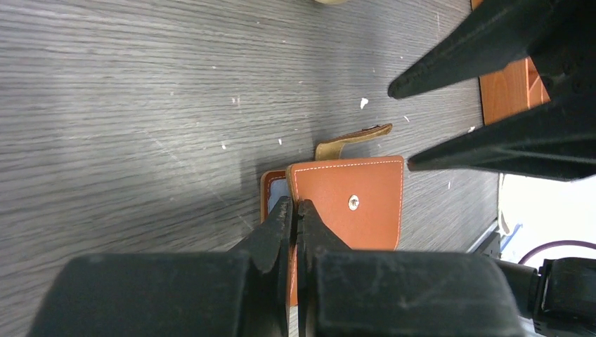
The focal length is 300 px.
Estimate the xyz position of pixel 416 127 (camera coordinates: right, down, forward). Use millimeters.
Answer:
(107, -39, 273)

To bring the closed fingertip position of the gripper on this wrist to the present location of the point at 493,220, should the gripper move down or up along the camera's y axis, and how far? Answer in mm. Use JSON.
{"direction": "down", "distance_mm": 61}

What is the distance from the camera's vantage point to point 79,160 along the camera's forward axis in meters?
0.103

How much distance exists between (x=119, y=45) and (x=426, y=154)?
13.7cm

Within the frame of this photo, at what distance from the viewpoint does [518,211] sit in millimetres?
509

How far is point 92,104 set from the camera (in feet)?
0.344

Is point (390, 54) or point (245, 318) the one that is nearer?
point (245, 318)

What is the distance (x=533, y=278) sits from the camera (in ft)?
1.176

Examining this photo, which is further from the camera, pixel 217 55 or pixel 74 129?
pixel 217 55

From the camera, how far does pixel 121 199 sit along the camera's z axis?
0.371 ft

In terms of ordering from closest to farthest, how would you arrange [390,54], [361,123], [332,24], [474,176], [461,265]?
[461,265] → [332,24] → [361,123] → [390,54] → [474,176]

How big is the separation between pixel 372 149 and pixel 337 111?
0.159 ft

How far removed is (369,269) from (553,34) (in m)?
0.176

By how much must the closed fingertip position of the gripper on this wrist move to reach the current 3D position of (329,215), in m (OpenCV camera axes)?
(0.019, 0.006, 0.013)

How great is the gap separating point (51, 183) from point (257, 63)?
0.099 meters

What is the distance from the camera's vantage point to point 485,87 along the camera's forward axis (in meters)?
0.380

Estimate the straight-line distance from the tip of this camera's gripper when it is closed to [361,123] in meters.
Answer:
0.096

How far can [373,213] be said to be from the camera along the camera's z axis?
187 mm

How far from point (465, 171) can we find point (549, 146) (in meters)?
0.264

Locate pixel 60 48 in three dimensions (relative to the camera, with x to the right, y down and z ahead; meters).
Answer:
(-0.078, -0.040, 0.098)

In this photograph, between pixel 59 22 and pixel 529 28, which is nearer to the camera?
pixel 59 22

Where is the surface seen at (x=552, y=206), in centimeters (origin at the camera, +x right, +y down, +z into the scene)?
(49.9, 6.9, 58.7)

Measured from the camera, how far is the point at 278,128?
163 millimetres

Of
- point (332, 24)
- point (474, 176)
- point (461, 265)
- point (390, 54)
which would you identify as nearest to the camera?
point (461, 265)

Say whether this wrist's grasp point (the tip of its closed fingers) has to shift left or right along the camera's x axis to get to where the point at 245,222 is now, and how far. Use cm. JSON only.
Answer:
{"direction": "left", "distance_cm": 2.4}

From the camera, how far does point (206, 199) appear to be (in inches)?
5.39
